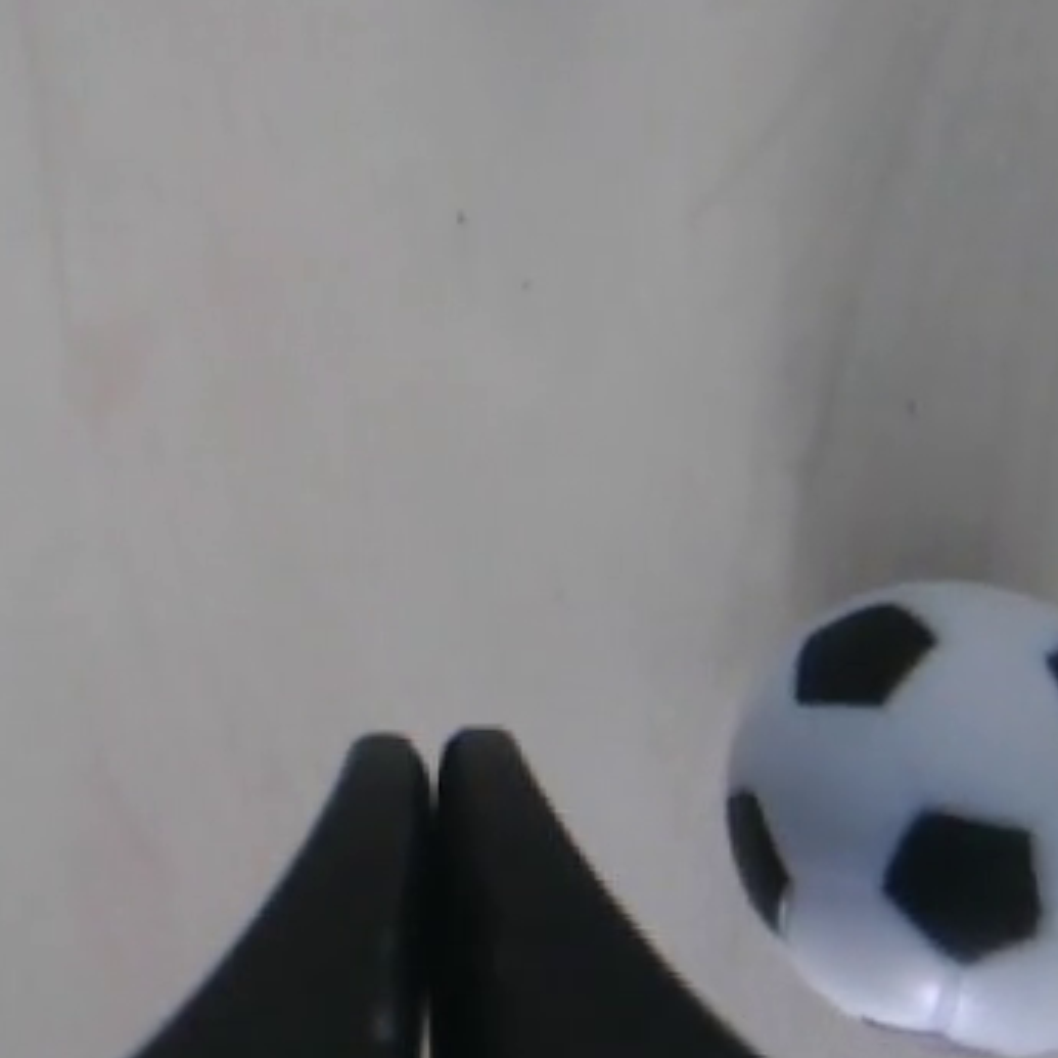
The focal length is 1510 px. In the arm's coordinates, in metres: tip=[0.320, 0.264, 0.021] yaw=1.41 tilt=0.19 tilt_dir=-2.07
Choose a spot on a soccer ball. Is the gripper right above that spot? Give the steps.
Soccer ball: at (961, 811)
Where the gripper would land: (480, 702)
Error right in the image ≈ 0.038 m
Error up in the image ≈ 0.012 m, ignoring height (the point only appears below the landing spot because of the viewpoint)
Image right, in the arm's axes = (cos(yaw), sin(yaw)) = (cos(1.41), sin(1.41)) = (0.160, 0.987)
Image up, in the arm's axes = (-sin(yaw), cos(yaw)) = (-0.987, 0.160)
Move = error right * image right + error up * image up = 0.038 * (0.160, 0.987) + 0.012 * (-0.987, 0.160) = (-0.006, 0.039) m
New position = tip + move = (0.320, 0.264) + (-0.006, 0.039) = (0.314, 0.303) m
Length of the move = sqrt((-0.006)^2 + 0.039^2) = 0.039 m
Lined up (within 0.02 m)? 0.039 >= 0.02, so no
